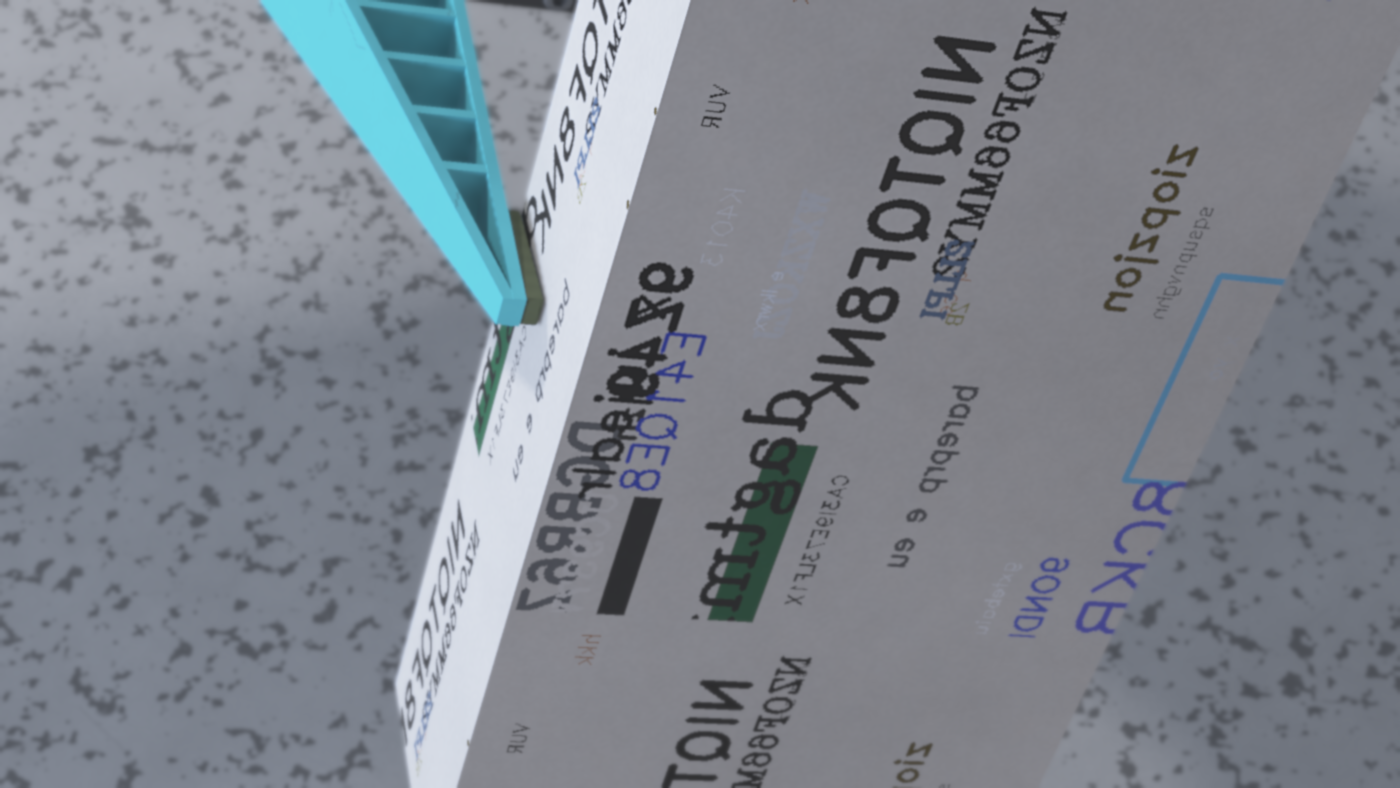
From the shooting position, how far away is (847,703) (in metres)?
0.361

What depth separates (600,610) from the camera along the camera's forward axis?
1.117 feet

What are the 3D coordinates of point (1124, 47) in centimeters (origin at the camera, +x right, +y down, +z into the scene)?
(4.8, -3.9, 29.9)

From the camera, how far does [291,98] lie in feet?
2.144

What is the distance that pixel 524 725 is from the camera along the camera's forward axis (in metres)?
0.351

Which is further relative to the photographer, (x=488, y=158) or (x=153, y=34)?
(x=153, y=34)

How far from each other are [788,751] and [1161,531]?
0.059 m

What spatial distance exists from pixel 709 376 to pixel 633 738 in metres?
0.063

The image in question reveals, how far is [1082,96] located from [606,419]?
0.068m

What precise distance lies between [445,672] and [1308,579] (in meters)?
0.245

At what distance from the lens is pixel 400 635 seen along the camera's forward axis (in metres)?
0.543

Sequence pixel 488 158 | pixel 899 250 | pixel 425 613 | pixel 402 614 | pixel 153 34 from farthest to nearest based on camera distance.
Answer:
pixel 153 34 > pixel 402 614 > pixel 425 613 > pixel 488 158 > pixel 899 250

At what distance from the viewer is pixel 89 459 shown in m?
0.574

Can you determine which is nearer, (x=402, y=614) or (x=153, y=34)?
(x=402, y=614)

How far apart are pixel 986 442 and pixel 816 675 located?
4.3 cm

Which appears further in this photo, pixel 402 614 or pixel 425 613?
pixel 402 614

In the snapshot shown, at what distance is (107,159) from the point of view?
639 millimetres

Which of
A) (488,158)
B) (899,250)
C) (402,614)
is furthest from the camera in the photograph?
(402,614)

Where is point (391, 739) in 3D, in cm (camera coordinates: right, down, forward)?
(-6.1, 6.8, 52.5)

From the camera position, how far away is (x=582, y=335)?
0.314 meters

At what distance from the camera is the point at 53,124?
64.7cm

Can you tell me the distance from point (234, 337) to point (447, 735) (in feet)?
0.828

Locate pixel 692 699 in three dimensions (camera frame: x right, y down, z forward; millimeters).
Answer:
(-1, 41, 355)
